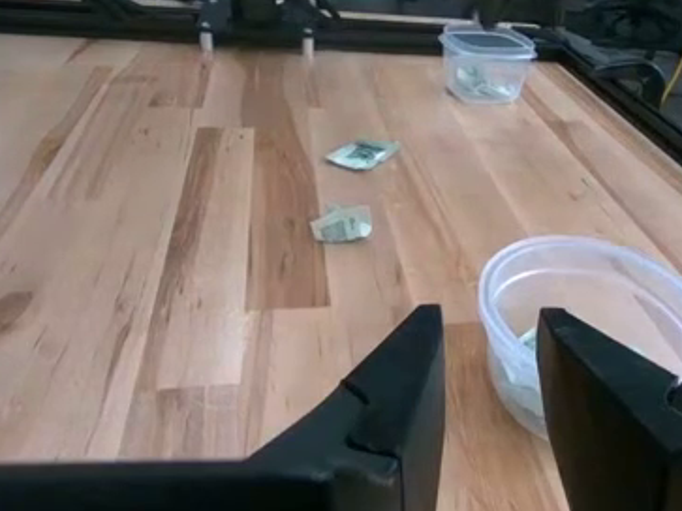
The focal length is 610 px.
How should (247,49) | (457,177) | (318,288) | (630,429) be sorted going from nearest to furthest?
(630,429) → (318,288) → (457,177) → (247,49)

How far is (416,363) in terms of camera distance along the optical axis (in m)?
0.082

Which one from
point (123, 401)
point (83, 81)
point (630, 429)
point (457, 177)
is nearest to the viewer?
point (630, 429)

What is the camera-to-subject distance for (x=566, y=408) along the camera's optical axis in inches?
3.31

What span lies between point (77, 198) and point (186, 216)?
0.242 feet

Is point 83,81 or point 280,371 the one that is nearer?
point 280,371

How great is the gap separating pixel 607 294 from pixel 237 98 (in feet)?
1.323

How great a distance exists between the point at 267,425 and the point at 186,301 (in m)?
0.098

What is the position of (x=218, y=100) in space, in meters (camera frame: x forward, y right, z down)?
(0.581, -0.111, -0.145)

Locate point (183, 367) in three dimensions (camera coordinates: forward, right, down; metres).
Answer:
(0.310, -0.074, 0.053)

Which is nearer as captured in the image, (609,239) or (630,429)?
(630,429)

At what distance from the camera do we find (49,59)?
644 millimetres

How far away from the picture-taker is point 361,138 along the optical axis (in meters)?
0.529

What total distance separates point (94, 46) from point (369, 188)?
15.84 inches

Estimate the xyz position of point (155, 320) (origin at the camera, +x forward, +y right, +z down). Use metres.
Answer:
(0.335, -0.094, 0.033)

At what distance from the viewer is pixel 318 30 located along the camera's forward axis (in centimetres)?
73.3

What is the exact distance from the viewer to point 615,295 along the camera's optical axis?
1.028 feet

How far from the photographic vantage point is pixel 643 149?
54.4 cm

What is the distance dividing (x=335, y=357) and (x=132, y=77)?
0.423m

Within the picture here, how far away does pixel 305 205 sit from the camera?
43.5cm

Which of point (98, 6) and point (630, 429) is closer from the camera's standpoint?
point (630, 429)

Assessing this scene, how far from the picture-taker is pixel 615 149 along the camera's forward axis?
54.0 centimetres

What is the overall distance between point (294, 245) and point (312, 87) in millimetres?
282
